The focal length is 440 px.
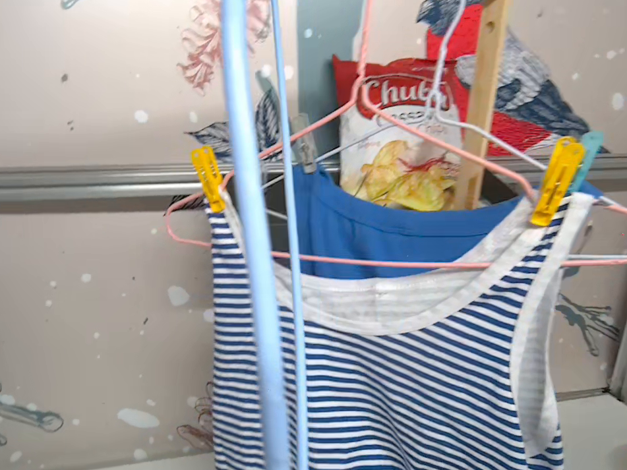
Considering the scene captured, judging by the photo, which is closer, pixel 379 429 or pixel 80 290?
pixel 379 429

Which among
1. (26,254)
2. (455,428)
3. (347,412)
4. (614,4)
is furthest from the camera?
(614,4)

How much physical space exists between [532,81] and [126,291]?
69.5 cm

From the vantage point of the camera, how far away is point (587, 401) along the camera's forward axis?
2.853ft

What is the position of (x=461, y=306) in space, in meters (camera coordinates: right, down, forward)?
(0.116, 0.056, 0.362)

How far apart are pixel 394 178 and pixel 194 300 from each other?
343 mm

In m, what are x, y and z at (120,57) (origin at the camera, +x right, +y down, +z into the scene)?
(-0.251, -0.211, 0.580)

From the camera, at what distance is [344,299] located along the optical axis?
404 millimetres

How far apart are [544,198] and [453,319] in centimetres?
10.6

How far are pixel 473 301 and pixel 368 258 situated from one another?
12.9 centimetres

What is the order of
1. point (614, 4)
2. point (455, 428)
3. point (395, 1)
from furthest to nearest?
point (614, 4)
point (395, 1)
point (455, 428)

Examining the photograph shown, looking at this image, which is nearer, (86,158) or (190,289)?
(86,158)

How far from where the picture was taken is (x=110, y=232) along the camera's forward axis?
0.616 meters

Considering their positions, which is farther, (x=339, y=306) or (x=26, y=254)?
(x=26, y=254)

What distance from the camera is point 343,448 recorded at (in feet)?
1.341

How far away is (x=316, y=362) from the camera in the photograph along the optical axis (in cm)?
40.3

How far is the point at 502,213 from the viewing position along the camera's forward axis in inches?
16.87

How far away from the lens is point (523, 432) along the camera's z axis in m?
0.386

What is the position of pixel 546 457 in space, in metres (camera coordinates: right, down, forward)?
(0.196, 0.178, 0.378)

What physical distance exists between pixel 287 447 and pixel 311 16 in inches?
25.71

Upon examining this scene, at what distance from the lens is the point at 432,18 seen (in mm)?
696

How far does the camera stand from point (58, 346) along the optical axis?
0.621m

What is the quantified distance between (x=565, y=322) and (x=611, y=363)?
5.66 inches
